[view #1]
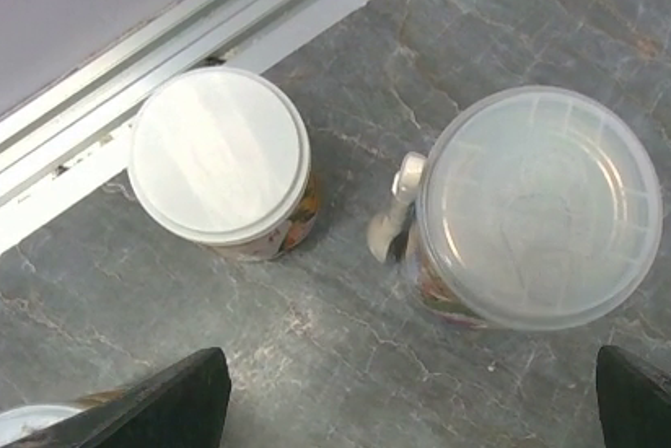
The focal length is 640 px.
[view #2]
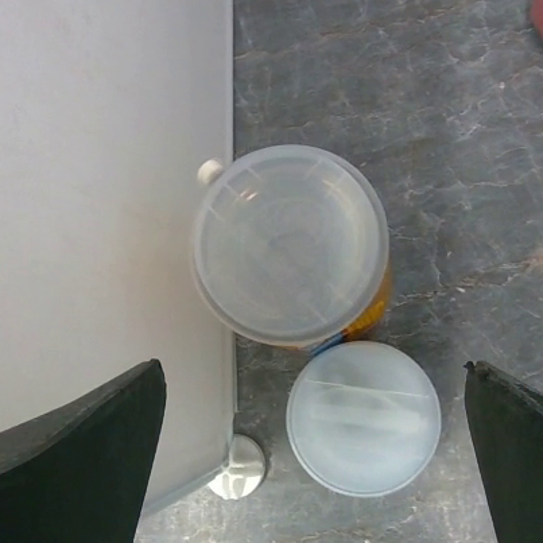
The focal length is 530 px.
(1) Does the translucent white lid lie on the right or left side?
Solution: right
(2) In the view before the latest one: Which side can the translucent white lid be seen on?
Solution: right
